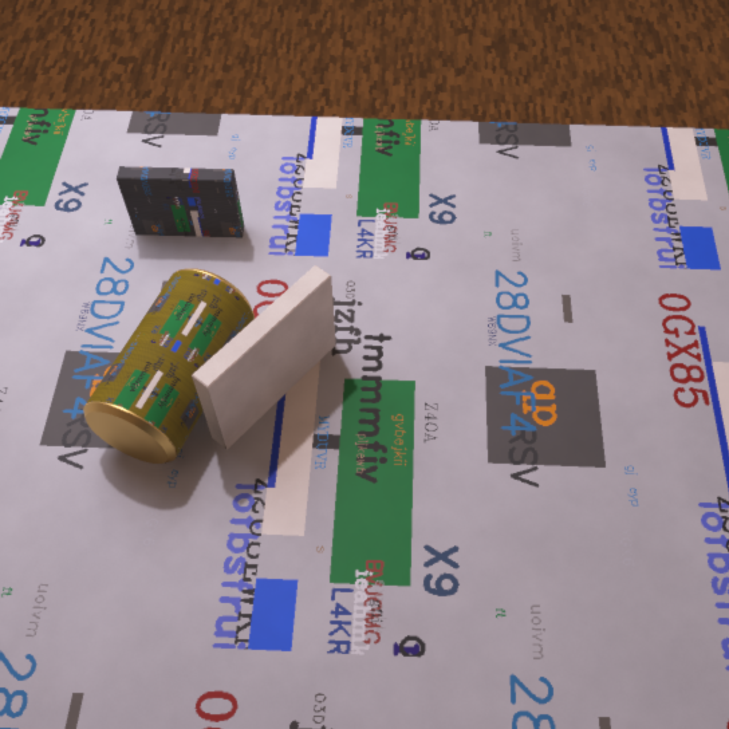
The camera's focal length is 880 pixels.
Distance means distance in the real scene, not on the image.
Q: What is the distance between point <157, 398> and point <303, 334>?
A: 0.106 m
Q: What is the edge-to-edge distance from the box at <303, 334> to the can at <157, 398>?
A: 0.005 m
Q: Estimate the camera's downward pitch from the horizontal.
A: 57°
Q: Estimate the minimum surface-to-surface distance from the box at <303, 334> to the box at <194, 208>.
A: 0.114 m
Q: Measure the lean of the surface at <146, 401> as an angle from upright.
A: 66°
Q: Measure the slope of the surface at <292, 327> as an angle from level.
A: 90°
